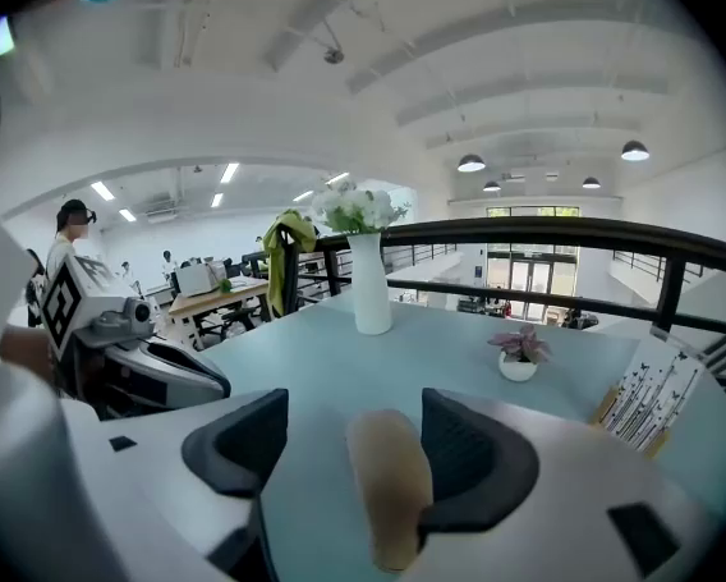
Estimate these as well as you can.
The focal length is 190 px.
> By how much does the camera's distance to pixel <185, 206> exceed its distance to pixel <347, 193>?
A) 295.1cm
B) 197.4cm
A
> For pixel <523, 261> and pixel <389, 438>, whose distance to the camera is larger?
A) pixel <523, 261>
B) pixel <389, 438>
A
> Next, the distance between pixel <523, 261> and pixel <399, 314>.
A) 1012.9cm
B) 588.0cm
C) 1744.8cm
B
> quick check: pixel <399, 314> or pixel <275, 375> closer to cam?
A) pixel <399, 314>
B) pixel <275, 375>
B
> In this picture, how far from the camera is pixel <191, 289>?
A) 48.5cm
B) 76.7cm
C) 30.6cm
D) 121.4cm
D
